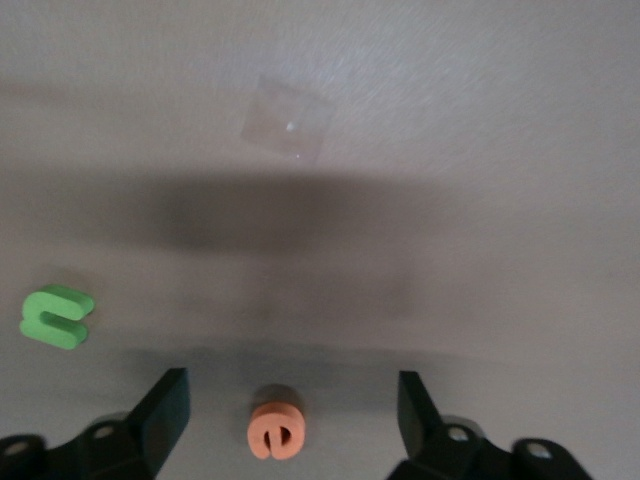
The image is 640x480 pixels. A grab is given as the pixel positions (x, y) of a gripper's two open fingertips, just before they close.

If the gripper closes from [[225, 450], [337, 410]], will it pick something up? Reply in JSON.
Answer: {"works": true}

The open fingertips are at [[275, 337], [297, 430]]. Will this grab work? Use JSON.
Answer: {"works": false, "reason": "finger_hits_object"}

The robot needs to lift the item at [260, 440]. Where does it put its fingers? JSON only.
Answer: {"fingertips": [[227, 415], [329, 433]]}

